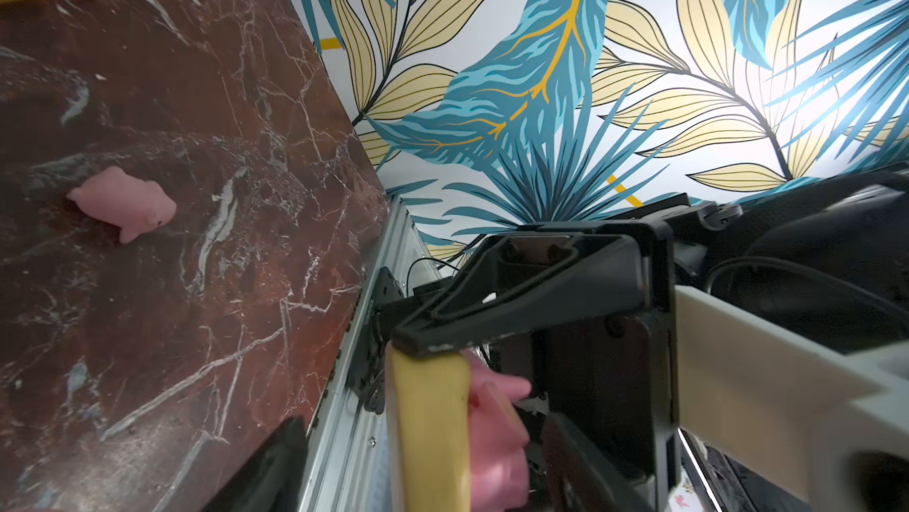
required lateral move for the piglet: Left.
tool tip to the piglet along axis: 0.125 metres.
Vertical fingertip aim correction toward the piglet (wrist cam): Up.
